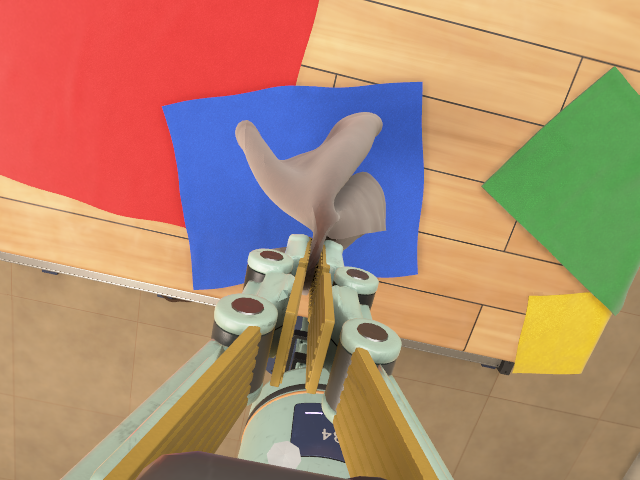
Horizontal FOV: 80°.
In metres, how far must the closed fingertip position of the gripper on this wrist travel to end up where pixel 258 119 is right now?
0.42

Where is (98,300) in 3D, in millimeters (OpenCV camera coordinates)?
(-883, 241, 1520)

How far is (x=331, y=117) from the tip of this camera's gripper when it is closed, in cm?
41.4

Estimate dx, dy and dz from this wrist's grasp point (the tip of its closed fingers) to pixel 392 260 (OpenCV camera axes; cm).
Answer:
(12.6, 1.4, 42.9)

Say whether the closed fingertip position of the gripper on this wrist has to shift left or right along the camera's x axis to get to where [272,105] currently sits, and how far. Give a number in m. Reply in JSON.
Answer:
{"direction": "left", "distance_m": 0.064}

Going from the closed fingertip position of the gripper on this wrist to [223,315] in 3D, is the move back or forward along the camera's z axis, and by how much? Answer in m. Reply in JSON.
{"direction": "back", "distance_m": 0.084}

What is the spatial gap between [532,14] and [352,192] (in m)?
0.43

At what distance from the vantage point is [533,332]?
672mm

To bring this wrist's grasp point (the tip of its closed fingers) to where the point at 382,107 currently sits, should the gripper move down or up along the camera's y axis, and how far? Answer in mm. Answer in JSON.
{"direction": "up", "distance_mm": 215}

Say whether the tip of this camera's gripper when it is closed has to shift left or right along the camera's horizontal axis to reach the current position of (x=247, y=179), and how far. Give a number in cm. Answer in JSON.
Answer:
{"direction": "left", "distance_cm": 10.8}

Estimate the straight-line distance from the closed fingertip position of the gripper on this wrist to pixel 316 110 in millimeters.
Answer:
417

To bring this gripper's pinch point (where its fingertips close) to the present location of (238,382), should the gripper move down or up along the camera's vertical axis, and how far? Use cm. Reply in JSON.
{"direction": "down", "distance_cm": 2.1}

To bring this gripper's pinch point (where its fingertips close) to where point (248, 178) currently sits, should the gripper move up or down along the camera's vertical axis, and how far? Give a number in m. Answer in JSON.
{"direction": "up", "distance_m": 0.116}

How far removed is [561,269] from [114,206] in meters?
0.74

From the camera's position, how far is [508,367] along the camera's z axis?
1.51 meters

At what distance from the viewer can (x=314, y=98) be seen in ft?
1.83

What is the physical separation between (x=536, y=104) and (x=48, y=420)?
2162 millimetres

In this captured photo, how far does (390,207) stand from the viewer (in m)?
0.61

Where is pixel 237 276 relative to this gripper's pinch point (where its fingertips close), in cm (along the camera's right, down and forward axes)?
(-13.4, 4.1, 44.2)

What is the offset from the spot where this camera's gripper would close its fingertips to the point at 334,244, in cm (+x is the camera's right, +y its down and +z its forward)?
(1.4, -1.8, 0.8)
